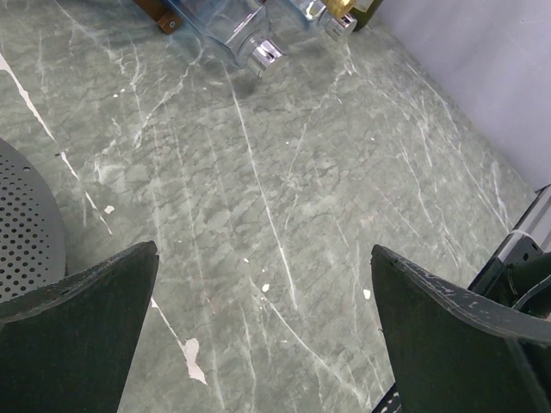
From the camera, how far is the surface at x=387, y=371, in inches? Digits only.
13
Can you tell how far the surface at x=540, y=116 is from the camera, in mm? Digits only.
609
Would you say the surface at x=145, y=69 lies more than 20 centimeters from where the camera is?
yes
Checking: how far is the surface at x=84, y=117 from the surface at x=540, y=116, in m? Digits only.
0.67
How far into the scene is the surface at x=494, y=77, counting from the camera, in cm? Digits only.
63
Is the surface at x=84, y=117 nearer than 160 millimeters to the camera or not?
no
